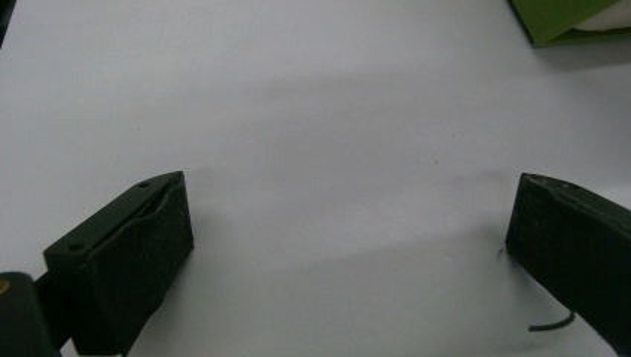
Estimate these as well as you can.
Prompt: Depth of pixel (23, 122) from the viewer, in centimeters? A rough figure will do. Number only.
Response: 12

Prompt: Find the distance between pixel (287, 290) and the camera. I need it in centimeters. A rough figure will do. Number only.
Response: 9

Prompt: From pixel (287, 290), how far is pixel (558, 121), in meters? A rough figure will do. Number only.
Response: 0.11

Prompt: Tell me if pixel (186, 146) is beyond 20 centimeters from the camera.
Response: no

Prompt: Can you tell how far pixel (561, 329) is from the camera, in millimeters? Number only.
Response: 81

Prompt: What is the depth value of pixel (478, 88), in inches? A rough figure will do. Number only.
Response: 5

